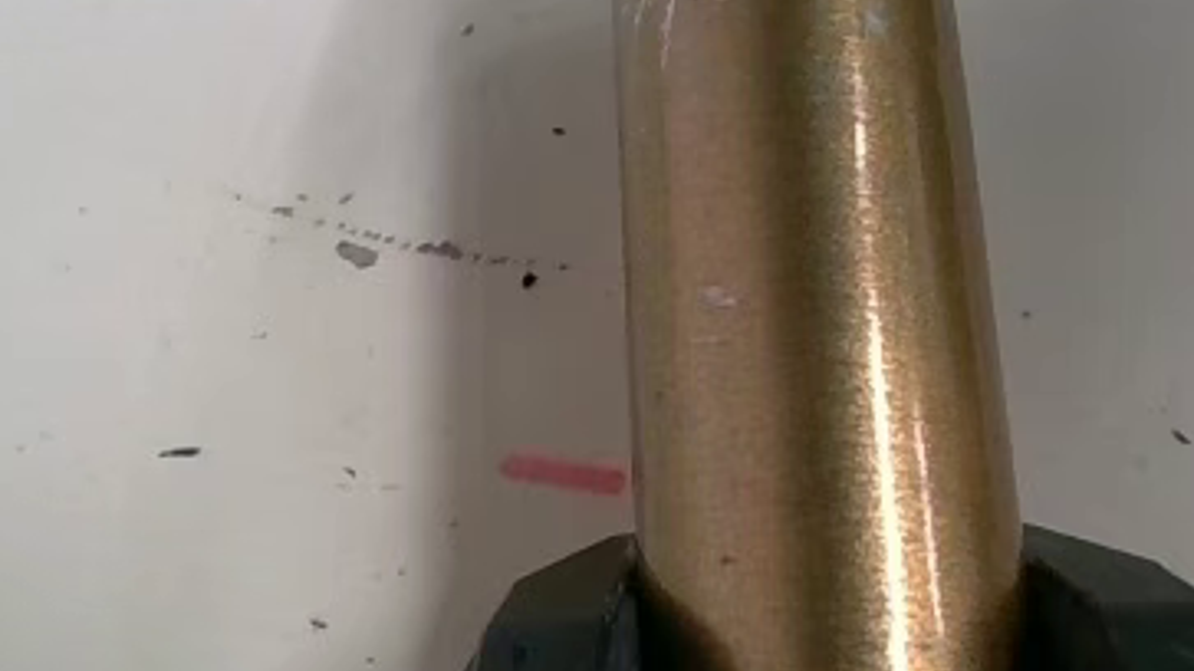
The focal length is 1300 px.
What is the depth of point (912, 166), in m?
0.09
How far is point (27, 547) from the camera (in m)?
0.11
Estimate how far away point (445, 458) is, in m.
0.12
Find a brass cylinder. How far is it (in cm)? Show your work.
Position in the image: (817, 396)
Opposite edges: (638, 531), (1013, 516)
Span in the image = sqrt((1013 - 638)^2 + (531 - 516)^2) = 375 px
Real span ≈ 2.4 cm
Depth = focal length * real span / span in the image = 1300 * 2.4 / 375 = 8.3 cm
